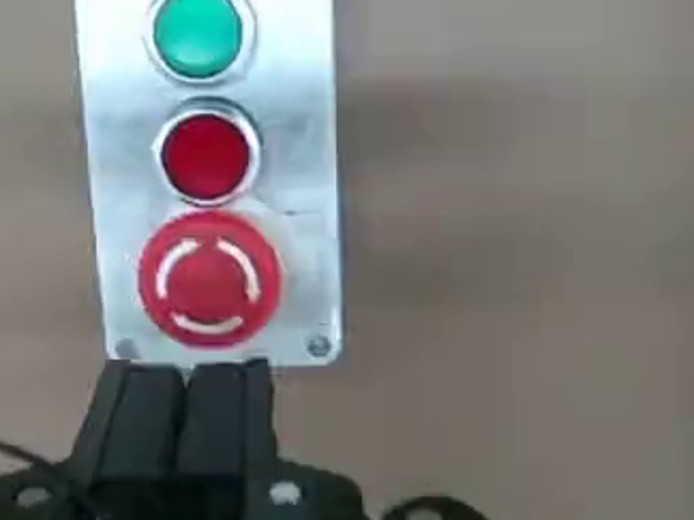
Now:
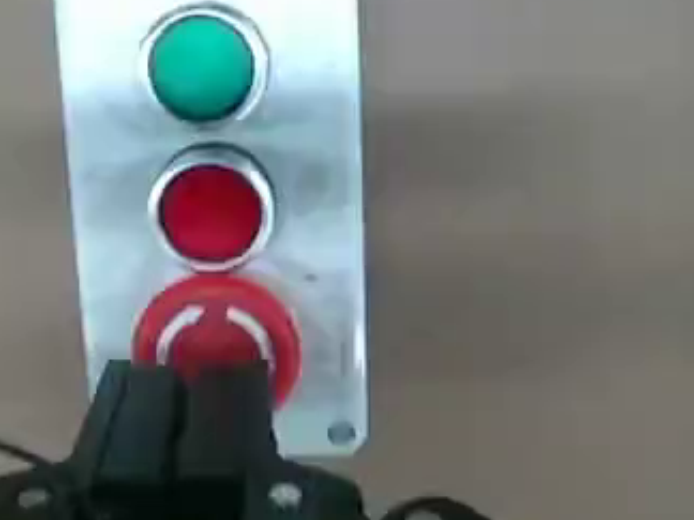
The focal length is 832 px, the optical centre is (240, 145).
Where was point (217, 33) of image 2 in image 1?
[211, 2]
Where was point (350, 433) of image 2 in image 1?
[327, 345]
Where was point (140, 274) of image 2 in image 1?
[145, 211]
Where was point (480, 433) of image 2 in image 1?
[446, 360]
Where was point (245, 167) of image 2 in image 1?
[235, 117]
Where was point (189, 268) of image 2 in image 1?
[186, 204]
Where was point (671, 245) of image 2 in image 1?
[614, 192]
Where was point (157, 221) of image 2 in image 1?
[160, 163]
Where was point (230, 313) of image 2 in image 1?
[221, 244]
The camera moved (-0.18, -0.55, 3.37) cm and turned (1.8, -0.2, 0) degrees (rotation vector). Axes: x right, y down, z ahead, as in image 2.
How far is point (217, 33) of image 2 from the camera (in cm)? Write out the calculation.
Same point in image 1: (211, 2)
Lens distortion: small
With the camera's turn undone = (211, 2) rotated by (-1.8, 0.2, 0) degrees = (214, 29)
Disparity in y = 29 - 33 = -4 px, too small to triangulate
Depth ≈ 18.3 cm
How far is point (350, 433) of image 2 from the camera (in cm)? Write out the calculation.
Same point in image 1: (327, 345)
Lens distortion: small
With the camera's turn undone = (327, 345) rotated by (-1.8, 0.2, 0) degrees = (331, 373)
Disparity in y = 373 - 433 = -60 px
Pixels from centre = 373 - 145 = 228 px
Depth = (focal length * move down - pixels from centre * move ahead) / disparity = (832 * (-0.55) - 228 * 3.37) / (-60) = (-457.6 - 768.36) / (-60) = -1225.96 / (-60) = 20.4 cm
